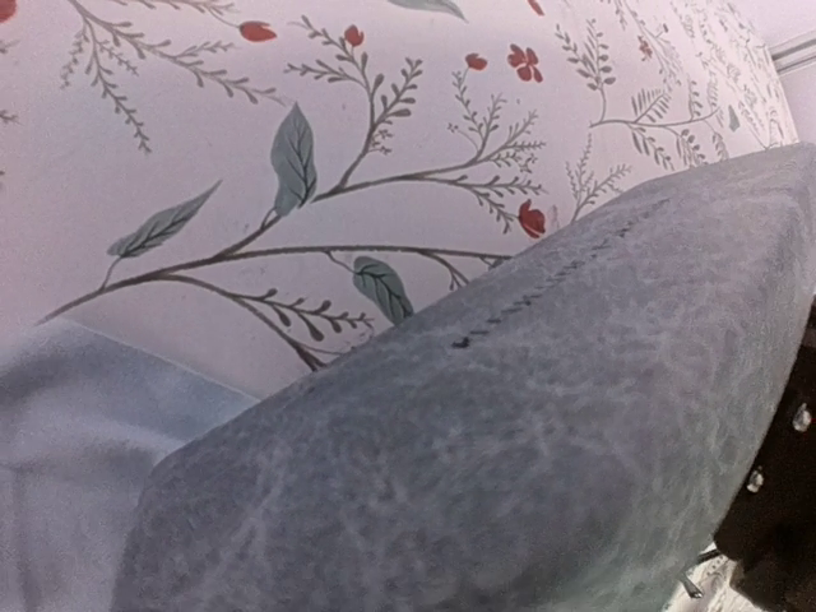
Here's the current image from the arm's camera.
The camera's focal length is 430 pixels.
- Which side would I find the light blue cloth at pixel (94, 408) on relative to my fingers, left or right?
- Left, no doubt.
